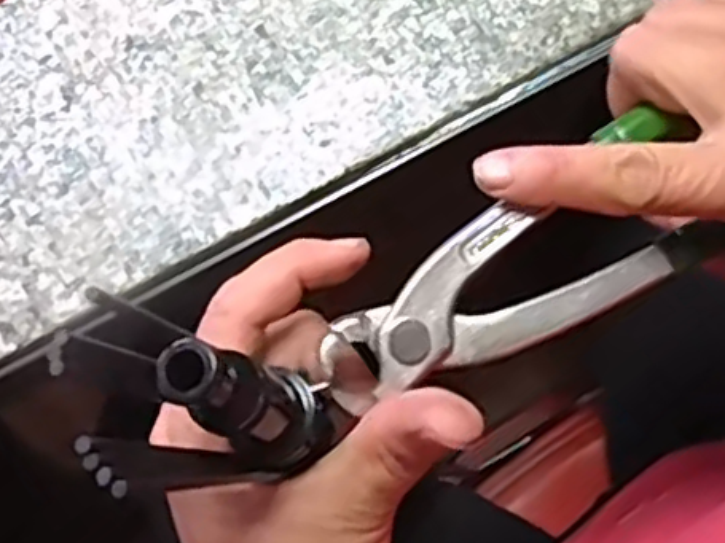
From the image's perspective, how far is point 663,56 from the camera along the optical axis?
9.77 inches

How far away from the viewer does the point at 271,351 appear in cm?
27.3

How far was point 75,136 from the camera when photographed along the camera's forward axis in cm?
37.7

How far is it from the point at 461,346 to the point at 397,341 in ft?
0.07

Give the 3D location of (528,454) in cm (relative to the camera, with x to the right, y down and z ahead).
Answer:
(11.7, 12.6, 67.9)

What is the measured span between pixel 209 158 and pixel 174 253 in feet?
0.14

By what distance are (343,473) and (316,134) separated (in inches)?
6.44

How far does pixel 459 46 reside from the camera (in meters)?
0.38

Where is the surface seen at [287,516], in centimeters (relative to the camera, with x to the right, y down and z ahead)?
(-2.0, 6.2, 25.2)

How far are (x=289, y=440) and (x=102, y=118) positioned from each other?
0.19m

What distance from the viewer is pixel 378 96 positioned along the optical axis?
373mm

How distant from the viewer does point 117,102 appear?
380 mm

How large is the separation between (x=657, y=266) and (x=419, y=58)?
6.04 inches

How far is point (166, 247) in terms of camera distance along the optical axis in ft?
1.19

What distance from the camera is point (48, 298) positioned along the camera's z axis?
1.182ft

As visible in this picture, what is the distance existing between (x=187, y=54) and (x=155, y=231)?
0.08 m

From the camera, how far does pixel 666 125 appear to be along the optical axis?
0.853 ft

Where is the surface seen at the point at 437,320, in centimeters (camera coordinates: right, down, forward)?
(2.0, 1.2, 25.5)
